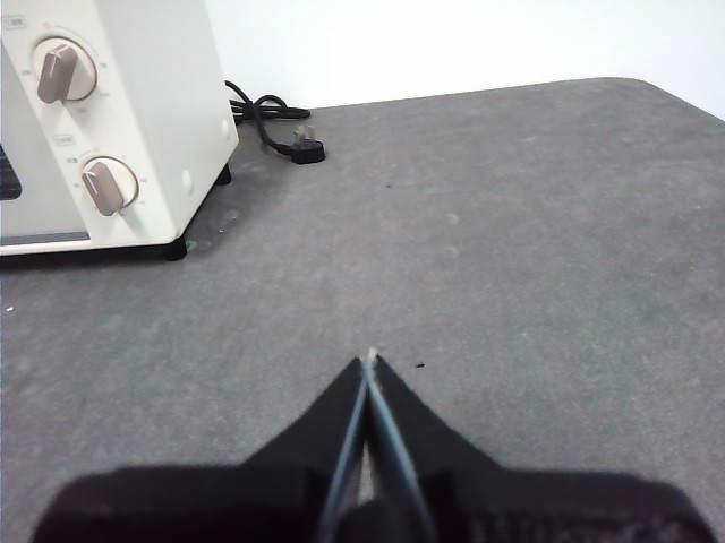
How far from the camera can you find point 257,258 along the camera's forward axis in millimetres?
406

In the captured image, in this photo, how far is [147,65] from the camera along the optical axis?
35.1 cm

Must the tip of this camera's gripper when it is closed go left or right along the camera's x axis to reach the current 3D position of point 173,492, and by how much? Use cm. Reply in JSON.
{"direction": "left", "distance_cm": 2.0}

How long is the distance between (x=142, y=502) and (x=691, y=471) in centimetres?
25.1

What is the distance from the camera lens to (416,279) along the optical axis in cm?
36.5

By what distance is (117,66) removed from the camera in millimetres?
314

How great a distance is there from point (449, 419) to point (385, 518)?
16.6 cm

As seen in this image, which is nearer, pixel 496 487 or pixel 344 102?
pixel 496 487

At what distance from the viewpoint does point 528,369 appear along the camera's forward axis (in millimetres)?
286

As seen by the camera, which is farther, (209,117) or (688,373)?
(209,117)

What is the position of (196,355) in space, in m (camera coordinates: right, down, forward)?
(-0.108, 0.053, 0.315)

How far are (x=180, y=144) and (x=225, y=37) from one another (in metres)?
0.341

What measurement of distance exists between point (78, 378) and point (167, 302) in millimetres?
77

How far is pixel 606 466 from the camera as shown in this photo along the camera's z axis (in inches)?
9.20

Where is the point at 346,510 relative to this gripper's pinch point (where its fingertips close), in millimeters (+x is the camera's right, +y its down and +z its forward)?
(-5, 19, -39)

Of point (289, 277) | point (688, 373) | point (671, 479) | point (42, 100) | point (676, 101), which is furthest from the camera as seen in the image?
point (676, 101)

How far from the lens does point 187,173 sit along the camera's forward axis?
0.406 meters

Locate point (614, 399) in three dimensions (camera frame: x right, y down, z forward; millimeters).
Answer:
(125, 67, 264)

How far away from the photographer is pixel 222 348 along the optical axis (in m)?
0.319

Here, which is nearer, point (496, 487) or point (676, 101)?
point (496, 487)

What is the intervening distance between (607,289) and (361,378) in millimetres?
276

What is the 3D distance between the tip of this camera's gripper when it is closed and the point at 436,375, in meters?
0.162

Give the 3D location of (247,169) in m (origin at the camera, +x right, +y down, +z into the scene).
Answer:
(-0.137, -0.111, 0.565)

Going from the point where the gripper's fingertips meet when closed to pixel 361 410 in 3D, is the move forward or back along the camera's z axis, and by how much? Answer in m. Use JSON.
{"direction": "back", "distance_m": 0.027}

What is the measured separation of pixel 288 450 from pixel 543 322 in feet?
0.861

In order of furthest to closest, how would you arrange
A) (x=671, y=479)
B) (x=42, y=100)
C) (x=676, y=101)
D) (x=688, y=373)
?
(x=676, y=101) → (x=42, y=100) → (x=688, y=373) → (x=671, y=479)

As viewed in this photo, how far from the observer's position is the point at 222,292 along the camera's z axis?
1.213 feet
